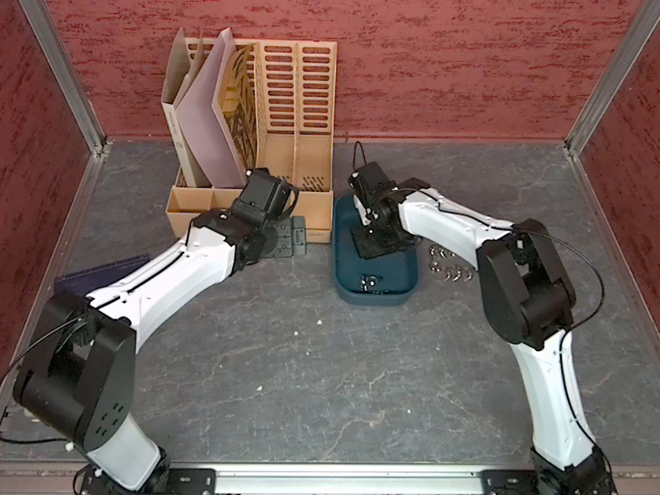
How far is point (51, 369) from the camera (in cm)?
47.6
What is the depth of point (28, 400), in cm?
46.8
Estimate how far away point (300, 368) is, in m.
0.881
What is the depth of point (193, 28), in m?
1.025
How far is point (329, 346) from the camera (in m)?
0.909
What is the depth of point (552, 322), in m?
0.606
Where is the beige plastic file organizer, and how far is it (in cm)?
(277, 100), 117.4 cm
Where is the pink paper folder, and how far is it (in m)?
(215, 151), 1.024 m
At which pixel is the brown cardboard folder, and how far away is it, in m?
(181, 64), 0.985 m
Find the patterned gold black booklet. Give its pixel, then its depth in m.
(239, 104), 1.029 m
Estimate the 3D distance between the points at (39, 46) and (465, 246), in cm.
92.0
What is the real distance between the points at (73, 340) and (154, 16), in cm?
71.3
